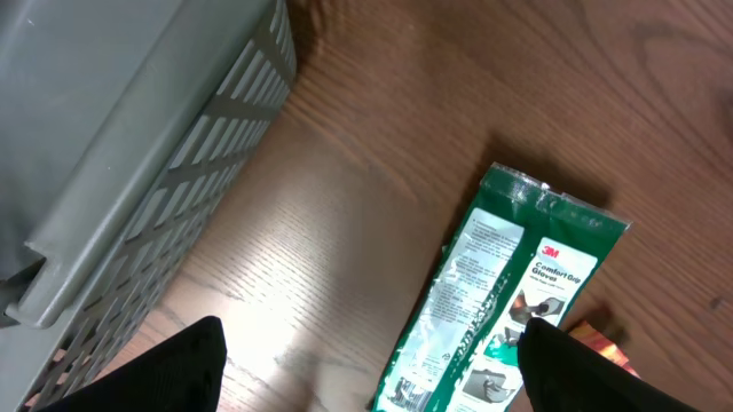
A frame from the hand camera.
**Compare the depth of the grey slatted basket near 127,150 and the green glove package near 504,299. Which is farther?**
The more distant is the green glove package.

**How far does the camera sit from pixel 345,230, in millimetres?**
Approximately 377 millimetres.

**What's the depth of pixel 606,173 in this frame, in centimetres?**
Approximately 37.1 centimetres.

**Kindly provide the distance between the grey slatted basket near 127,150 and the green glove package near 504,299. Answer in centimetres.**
The distance is about 32.6 centimetres.

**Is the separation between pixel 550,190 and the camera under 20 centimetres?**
no

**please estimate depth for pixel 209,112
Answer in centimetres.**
The depth is 16.8 centimetres.

